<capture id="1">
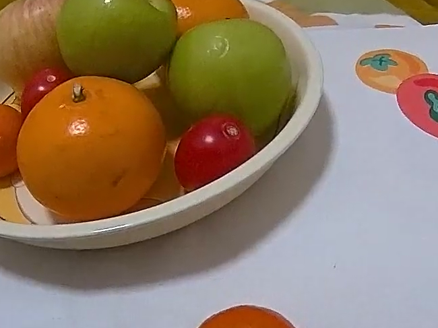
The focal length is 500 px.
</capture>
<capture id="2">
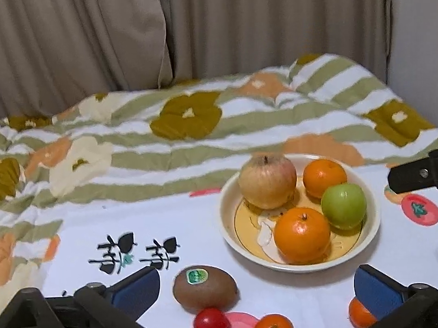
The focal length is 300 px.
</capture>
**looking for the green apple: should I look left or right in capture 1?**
Left.

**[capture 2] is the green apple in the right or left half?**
Right.

